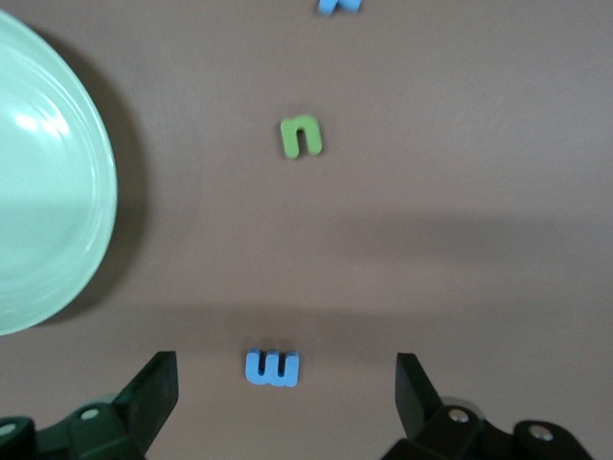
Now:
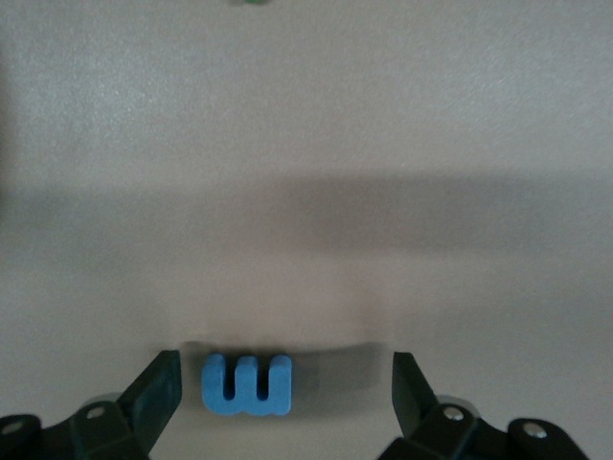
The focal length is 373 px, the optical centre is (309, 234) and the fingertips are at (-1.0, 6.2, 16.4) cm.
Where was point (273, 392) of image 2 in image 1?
[287, 372]
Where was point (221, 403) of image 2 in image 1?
[256, 377]
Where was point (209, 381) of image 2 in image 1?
[250, 362]
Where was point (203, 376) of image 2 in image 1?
[247, 358]
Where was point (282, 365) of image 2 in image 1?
[293, 356]
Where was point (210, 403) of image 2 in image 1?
[249, 376]
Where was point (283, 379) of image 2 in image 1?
[293, 364]
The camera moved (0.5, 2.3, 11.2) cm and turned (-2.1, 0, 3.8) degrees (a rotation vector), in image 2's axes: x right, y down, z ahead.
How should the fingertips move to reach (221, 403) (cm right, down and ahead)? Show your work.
In image 1: (256, 377)
Lens distortion: small
Without the rotation = (256, 377) rotated by (2.1, 0, -3.8) degrees = (266, 365)
Disparity in x = 266 - 221 = 45 px
Pixels from centre = 266 - 309 = -43 px
Depth = (focal length × move right - pixels from centre × move ahead) / disparity = (373 × 0.5 - (-43) × 11.2) / 45 = (186.5 - (-481.6)) / 45 = 668.1 / 45 = 14.8 cm
Right of the camera = (x - centre x) × depth / focal length = (221 - 309) × 14.8 / 373 = -3.5 cm
Down from the camera = (y - centre y) × depth / focal length = (403 - 234) × 14.8 / 373 = 6.7 cm
Offset = (right, down, depth) - fingertips = (-3.5, 6.7, 14.8) - (-1.0, 6.2, 16.4) = (-2.5, 0.5, -1.6) cm
Would the fingertips close on that exact spot? maybe
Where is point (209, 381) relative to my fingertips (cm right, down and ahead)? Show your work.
In image 1: (250, 362)
Lens distortion: small
Without the rotation = (250, 362) rotated by (2.1, 0, -3.8) degrees = (259, 350)
Disparity in x = 259 - 209 = 50 px
Pixels from centre = 259 - 309 = -50 px
Depth = (focal length × move right - pixels from centre × move ahead) / disparity = (373 × 0.5 - (-50) × 11.2) / 50 = (186.5 - (-560)) / 50 = 746.5 / 50 = 14.9 cm
Right of the camera = (x - centre x) × depth / focal length = (209 - 309) × 14.9 / 373 = -4.0 cm
Down from the camera = (y - centre y) × depth / focal length = (381 - 234) × 14.9 / 373 = 5.9 cm
Offset = (right, down, depth) - fingertips = (-4.0, 5.9, 14.9) - (-1.0, 6.2, 16.4) = (-3.0, -0.3, -1.5) cm
Would the fingertips close on that exact spot? maybe
